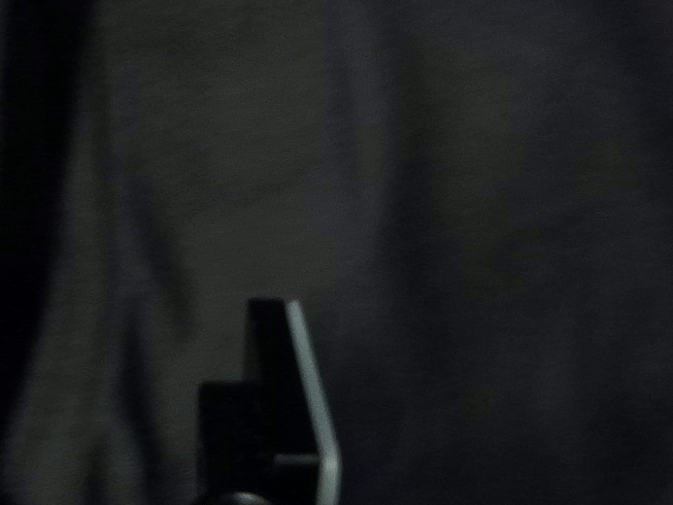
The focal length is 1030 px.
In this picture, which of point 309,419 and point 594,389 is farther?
point 594,389

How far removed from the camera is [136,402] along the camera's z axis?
191mm

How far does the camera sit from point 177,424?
7.54 inches

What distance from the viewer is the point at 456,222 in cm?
18.3

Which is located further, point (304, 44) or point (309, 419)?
point (304, 44)

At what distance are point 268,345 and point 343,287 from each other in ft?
0.181

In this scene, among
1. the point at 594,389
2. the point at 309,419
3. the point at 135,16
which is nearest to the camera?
the point at 309,419

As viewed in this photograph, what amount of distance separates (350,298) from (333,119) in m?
0.031

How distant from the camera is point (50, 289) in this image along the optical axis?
0.608ft

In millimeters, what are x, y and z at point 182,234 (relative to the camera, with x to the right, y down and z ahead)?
(-28, -3, 183)

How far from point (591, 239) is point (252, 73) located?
65 millimetres

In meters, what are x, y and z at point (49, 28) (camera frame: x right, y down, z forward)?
(-0.048, -0.037, 0.167)

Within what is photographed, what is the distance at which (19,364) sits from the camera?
0.617ft

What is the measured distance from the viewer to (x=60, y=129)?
176 mm

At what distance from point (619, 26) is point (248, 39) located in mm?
58

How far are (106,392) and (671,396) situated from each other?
0.104 meters

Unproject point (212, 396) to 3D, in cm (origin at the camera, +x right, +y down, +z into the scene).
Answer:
(-1.6, 1.9, 13.1)

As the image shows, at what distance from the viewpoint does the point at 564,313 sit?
19.1cm

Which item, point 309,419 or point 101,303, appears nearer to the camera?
point 309,419

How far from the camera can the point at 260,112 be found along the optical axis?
0.580 feet

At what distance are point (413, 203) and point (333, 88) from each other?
0.077 feet

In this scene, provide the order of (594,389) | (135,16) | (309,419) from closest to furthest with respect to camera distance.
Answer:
(309,419) < (135,16) < (594,389)

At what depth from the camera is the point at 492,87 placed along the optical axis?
177 millimetres
